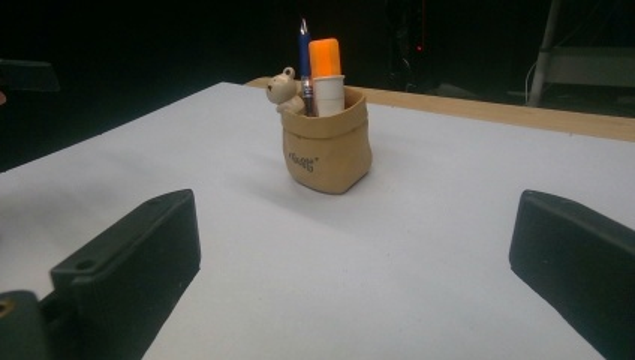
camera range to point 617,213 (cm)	22.8
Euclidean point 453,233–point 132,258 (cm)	22.2
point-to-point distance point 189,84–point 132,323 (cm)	118.8
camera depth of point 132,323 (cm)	6.1
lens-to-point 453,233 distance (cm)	23.7
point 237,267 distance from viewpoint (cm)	24.1
